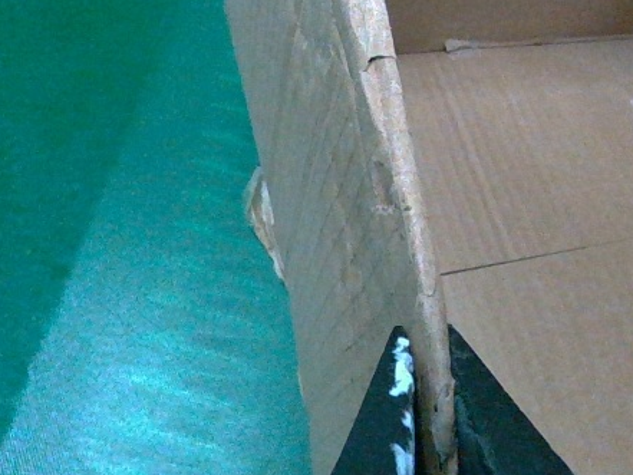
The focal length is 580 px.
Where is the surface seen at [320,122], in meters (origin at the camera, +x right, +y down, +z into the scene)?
(0.001, -0.028, 0.141)

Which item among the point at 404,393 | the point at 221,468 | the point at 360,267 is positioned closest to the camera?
the point at 404,393

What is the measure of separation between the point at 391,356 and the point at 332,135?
6.2 centimetres

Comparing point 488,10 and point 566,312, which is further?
point 488,10

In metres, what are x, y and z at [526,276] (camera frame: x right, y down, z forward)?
(0.109, 0.020, 0.291)

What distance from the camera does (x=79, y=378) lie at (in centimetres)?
28.2

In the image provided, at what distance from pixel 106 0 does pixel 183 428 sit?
0.281 meters

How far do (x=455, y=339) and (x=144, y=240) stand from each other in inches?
10.07

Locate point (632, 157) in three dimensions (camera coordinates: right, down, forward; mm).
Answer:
(194, -49, 336)

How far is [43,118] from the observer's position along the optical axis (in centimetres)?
34.7

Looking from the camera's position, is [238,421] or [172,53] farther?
[172,53]

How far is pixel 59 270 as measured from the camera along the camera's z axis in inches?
12.05

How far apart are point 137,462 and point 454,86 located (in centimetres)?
26.3

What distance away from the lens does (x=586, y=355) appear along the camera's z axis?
0.273m

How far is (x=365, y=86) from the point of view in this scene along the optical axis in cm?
10.1

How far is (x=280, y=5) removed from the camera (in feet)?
0.573

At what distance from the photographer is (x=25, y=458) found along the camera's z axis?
0.265 meters

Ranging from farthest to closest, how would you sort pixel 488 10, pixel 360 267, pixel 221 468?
1. pixel 488 10
2. pixel 221 468
3. pixel 360 267

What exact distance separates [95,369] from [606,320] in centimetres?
25.1

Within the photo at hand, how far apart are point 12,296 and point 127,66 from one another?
15.4 centimetres

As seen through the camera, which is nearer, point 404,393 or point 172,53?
point 404,393

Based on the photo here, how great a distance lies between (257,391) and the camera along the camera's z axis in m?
0.282

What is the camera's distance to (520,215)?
308mm
